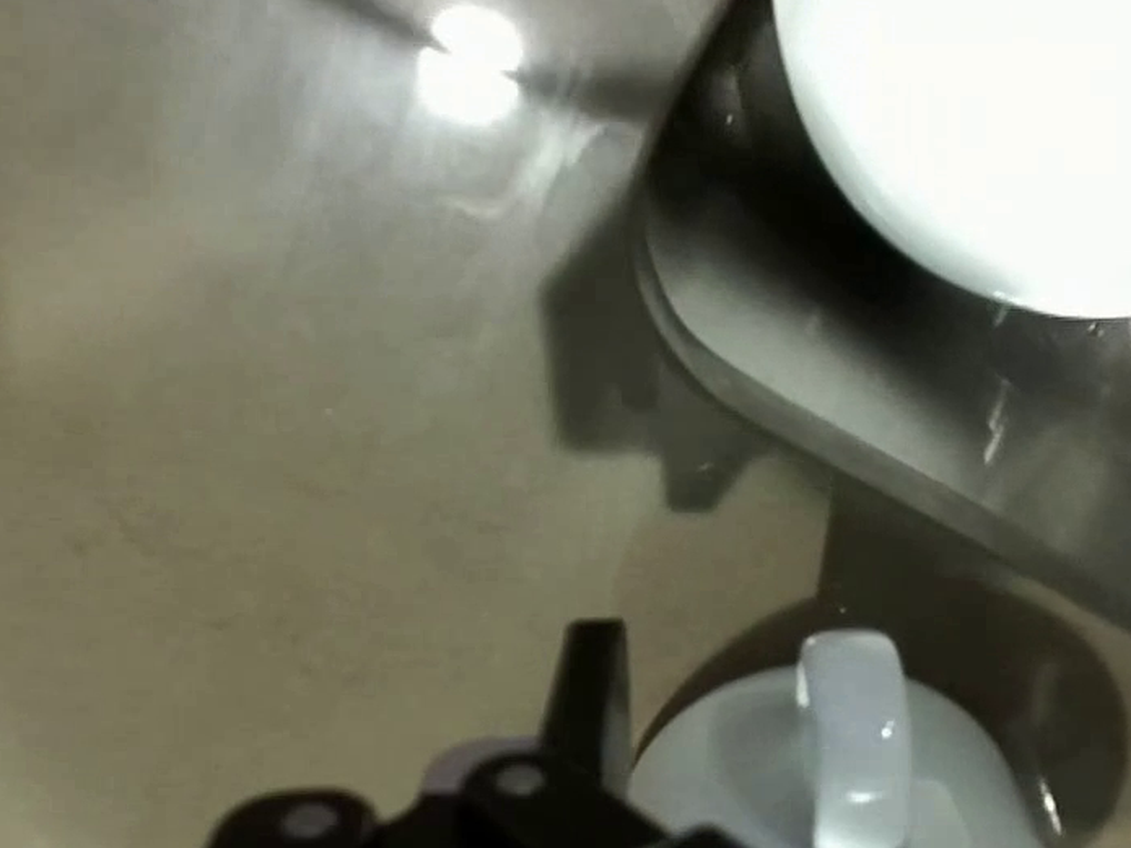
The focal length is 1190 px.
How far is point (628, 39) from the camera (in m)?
0.167
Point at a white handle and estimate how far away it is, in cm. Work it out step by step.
Location: (851, 679)
Edge pixels: (813, 748), (910, 738)
Size in the image = sqrt((910 - 813)^2 + (748 - 738)^2) = 98 px
True size ≈ 1.3 cm
Depth = focal length * true size / size in the image = 1190 * 1.3 / 98 = 15.8 cm
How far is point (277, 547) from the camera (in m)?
0.210
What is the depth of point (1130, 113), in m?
0.287
